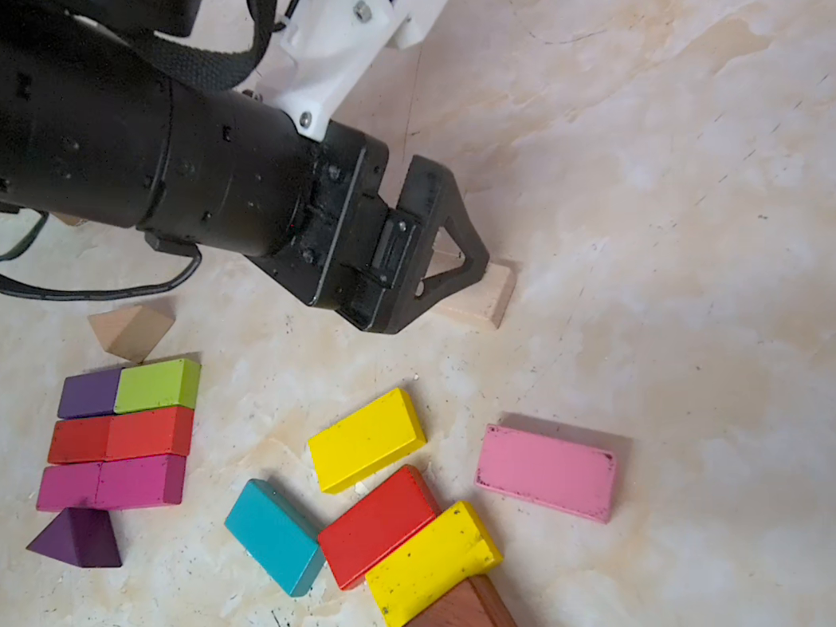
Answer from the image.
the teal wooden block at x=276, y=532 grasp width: 0.035 m
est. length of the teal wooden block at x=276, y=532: 0.063 m
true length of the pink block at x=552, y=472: 0.062 m
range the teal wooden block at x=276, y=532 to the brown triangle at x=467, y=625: 0.120 m
